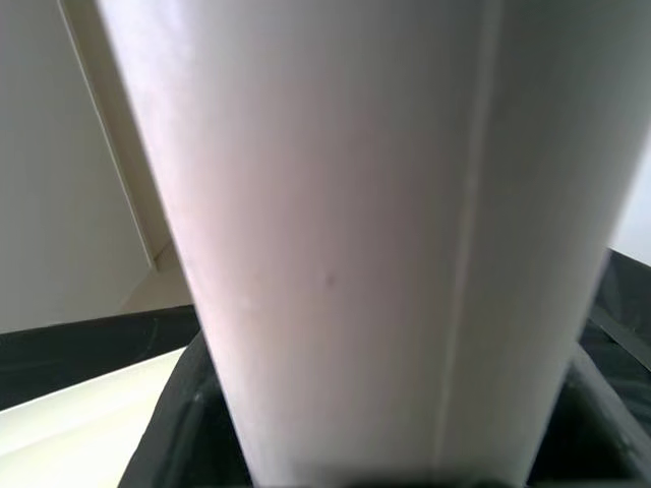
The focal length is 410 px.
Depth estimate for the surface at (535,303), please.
It's 5 cm away.

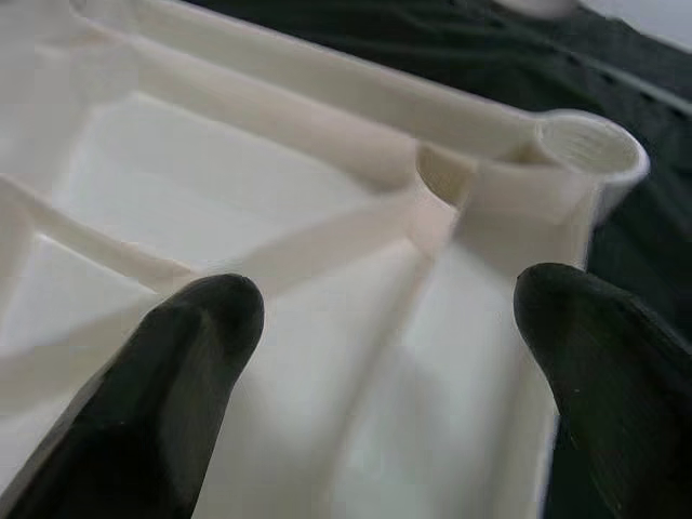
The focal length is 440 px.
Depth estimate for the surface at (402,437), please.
It's 14 cm away.

